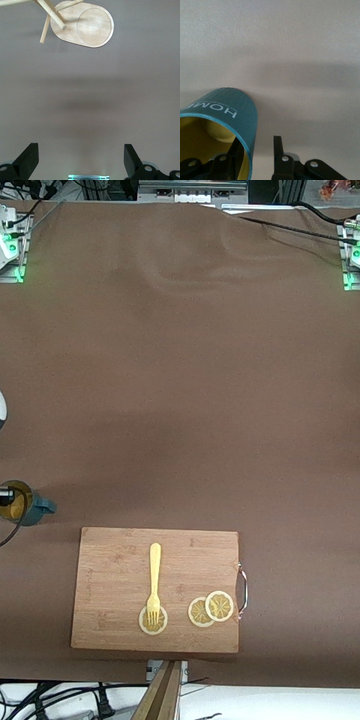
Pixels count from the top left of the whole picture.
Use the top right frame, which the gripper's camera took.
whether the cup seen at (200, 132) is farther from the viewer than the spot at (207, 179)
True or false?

True.

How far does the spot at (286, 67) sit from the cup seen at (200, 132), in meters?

0.133 m.

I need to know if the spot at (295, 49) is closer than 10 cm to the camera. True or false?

False.

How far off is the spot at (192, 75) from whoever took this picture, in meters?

0.206 m.

